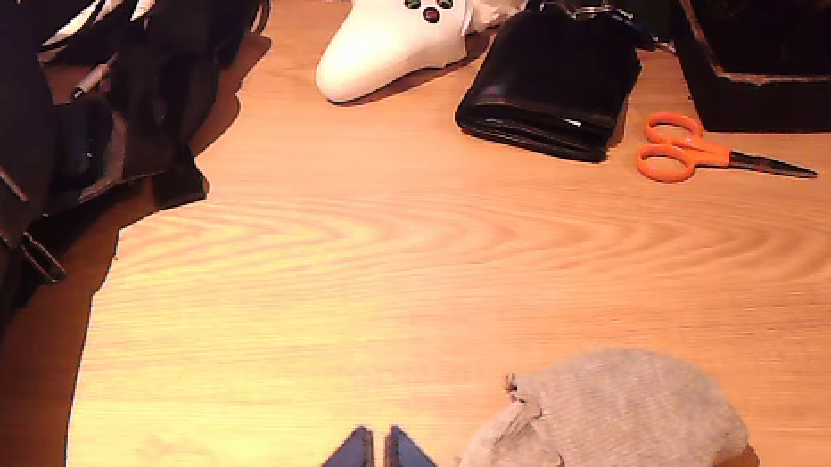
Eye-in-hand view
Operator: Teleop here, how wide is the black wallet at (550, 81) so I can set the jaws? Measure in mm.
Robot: 89 mm.
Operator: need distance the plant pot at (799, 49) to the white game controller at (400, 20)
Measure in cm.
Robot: 23 cm.
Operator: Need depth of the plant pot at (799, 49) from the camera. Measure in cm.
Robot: 45 cm.
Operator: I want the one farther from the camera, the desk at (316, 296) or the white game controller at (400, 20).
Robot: The white game controller.
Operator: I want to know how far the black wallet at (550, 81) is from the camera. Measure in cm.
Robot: 47 cm.
